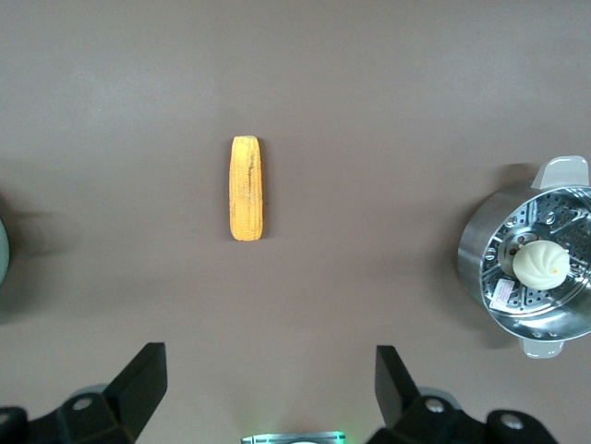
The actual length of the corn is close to 15.5 cm.
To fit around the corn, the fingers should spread 4.7 cm.
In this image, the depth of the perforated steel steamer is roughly 56.8 cm.
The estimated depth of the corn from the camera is 50.8 cm.
